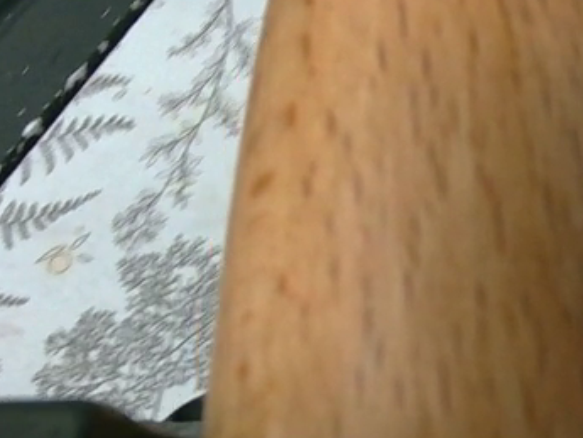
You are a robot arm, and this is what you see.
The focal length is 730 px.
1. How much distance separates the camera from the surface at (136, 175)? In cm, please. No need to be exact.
28
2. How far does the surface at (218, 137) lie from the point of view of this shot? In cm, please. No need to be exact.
28
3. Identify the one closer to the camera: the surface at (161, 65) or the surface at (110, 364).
surface at (110, 364)
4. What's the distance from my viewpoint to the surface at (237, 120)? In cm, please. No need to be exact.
28
